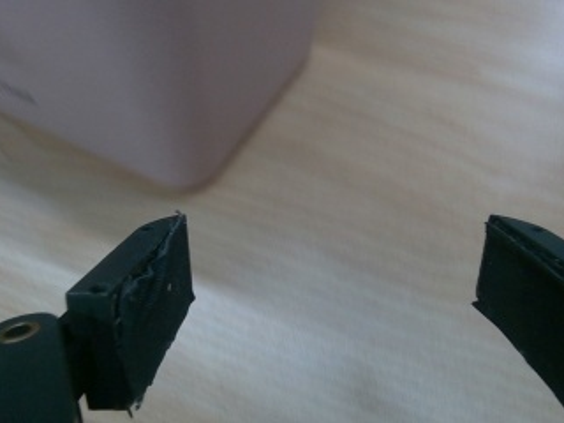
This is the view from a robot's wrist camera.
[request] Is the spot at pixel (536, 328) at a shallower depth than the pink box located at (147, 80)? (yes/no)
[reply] Yes.
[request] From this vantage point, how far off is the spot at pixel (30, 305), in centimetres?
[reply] 15.9 cm.
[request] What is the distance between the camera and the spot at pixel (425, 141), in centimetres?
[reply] 21.5 cm.
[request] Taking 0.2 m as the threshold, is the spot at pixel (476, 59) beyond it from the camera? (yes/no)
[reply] Yes.
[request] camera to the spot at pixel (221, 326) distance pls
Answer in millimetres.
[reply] 156 mm.
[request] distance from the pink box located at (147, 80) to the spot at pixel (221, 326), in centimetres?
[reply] 9.8 cm.
